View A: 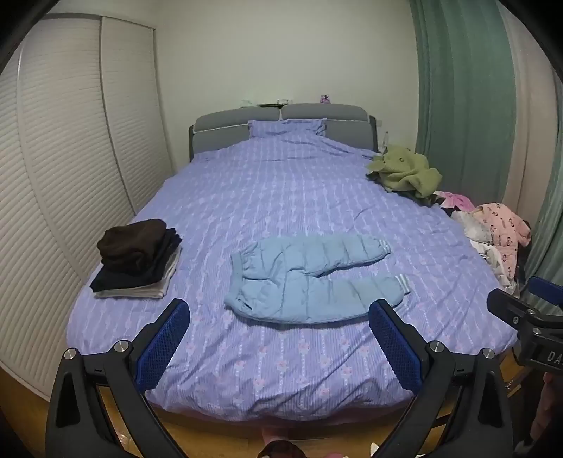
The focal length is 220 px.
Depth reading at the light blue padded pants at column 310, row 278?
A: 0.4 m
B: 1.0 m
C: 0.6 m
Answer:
C: 0.6 m
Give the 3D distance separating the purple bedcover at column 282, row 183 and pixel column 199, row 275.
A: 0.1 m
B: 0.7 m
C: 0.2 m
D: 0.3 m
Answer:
B: 0.7 m
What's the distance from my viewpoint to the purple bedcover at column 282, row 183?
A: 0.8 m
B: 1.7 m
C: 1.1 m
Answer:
C: 1.1 m
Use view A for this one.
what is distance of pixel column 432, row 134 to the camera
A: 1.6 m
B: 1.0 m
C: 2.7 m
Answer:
A: 1.6 m
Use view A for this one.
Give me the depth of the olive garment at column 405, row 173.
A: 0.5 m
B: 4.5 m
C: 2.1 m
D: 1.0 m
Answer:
D: 1.0 m
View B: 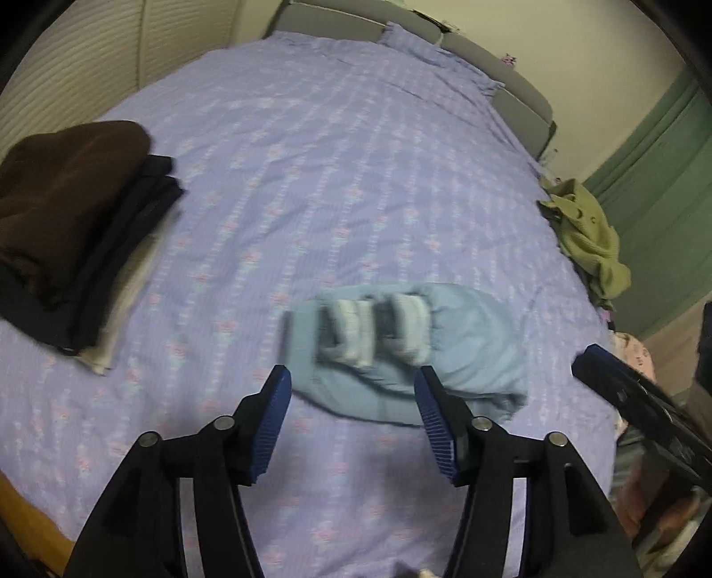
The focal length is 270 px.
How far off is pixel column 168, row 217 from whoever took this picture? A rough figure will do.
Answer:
0.3 m
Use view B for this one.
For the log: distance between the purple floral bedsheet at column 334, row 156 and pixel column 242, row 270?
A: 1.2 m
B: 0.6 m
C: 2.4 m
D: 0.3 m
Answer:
D: 0.3 m
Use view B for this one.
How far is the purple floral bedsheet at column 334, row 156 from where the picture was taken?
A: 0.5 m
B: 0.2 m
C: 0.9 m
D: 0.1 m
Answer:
A: 0.5 m
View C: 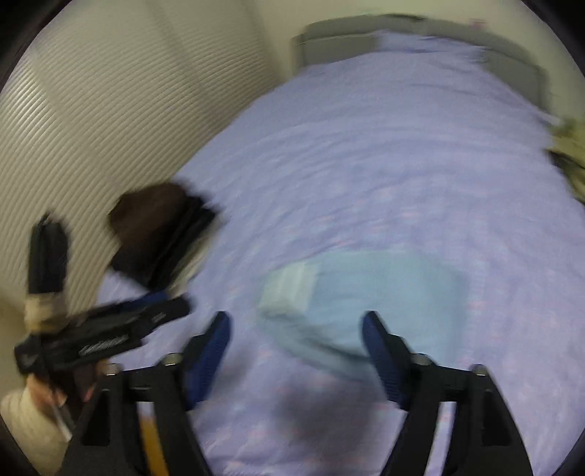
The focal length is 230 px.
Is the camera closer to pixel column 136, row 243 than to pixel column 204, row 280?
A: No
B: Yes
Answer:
B: Yes
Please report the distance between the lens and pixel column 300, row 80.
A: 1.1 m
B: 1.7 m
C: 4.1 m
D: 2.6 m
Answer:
A: 1.1 m
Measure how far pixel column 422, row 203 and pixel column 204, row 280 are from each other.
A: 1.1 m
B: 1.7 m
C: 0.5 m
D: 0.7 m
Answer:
C: 0.5 m
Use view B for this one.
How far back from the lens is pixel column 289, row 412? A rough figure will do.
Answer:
0.3 m
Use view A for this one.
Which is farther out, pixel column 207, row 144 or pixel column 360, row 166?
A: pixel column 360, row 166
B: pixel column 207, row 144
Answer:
B: pixel column 207, row 144
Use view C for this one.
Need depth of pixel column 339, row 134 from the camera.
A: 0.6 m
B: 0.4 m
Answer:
A: 0.6 m
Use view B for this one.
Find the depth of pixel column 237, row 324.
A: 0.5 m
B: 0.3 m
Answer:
B: 0.3 m
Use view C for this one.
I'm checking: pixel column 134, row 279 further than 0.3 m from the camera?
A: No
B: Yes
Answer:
B: Yes
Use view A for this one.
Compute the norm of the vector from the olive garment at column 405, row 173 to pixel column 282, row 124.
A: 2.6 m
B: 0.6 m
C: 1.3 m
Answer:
C: 1.3 m
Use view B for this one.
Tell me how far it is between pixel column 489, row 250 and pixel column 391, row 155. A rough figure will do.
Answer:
0.3 m
